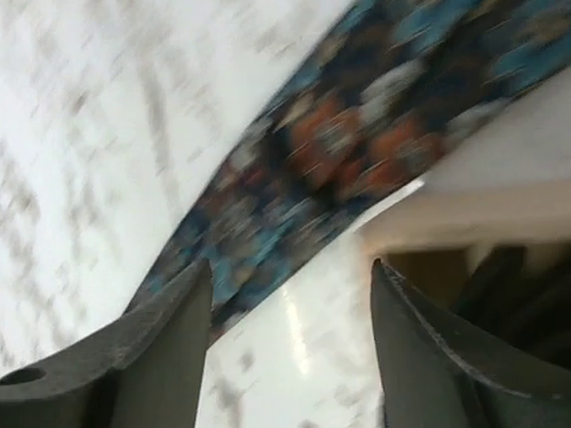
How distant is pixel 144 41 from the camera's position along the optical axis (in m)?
0.262

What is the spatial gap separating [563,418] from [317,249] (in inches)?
7.22

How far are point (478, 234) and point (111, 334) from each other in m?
0.105

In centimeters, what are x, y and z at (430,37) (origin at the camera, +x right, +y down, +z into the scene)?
(5.0, -6.1, 17.7)

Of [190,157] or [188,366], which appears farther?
[190,157]

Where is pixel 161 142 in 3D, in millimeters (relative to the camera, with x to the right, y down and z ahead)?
(-65, -37, 274)

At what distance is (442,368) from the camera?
8.0cm

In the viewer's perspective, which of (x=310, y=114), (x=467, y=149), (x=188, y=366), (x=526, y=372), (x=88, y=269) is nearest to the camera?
(x=526, y=372)

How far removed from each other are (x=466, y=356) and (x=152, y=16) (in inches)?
9.08

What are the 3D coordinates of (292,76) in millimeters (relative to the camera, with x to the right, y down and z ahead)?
(3, -59, 221)

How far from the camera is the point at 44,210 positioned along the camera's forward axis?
35.1 centimetres

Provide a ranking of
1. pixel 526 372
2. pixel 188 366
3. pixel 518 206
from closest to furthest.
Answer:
pixel 526 372 → pixel 188 366 → pixel 518 206

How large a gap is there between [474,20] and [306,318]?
15.1 centimetres

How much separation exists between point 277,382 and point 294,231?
0.093 m

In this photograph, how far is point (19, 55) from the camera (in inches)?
12.69

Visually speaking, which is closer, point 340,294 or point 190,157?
point 340,294

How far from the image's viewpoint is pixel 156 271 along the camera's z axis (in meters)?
0.297

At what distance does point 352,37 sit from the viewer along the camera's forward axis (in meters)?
0.195

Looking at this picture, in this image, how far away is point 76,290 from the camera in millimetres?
355

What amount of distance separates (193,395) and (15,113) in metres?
0.285

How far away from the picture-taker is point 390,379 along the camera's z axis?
0.125m

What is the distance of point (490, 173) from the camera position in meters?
0.188

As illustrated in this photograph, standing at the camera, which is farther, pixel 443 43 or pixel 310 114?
pixel 310 114
